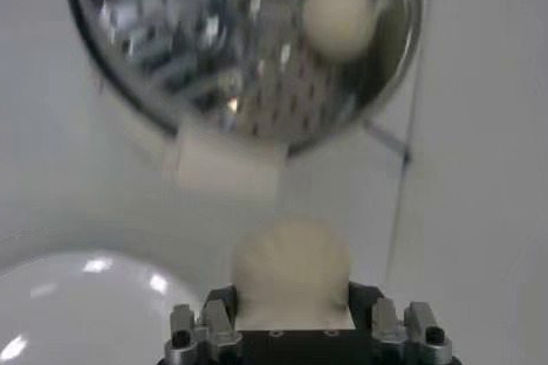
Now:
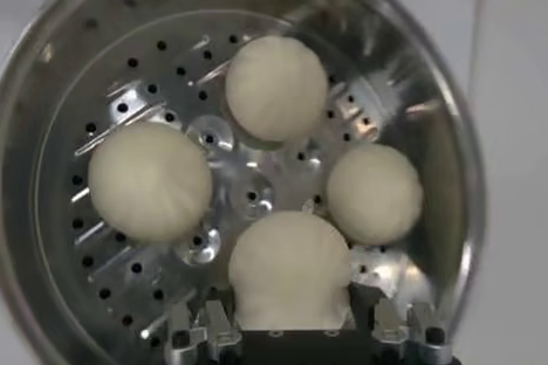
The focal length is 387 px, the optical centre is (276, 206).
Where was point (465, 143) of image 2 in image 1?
out of view
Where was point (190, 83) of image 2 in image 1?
out of view
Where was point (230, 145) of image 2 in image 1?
out of view
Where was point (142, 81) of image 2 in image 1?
out of view
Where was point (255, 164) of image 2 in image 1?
out of view
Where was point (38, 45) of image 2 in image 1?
out of view
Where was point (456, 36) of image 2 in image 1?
out of view
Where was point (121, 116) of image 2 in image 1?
out of view
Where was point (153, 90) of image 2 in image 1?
out of view
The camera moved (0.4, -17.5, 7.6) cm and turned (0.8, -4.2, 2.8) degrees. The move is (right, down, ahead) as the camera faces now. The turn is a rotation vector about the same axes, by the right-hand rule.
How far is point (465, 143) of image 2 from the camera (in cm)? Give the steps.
Same point in image 1: out of view, so can't triangulate
Depth ~ 25.8 cm
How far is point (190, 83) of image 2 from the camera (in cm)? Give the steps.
Same point in image 1: out of view, so can't triangulate
Depth ~ 28.2 cm
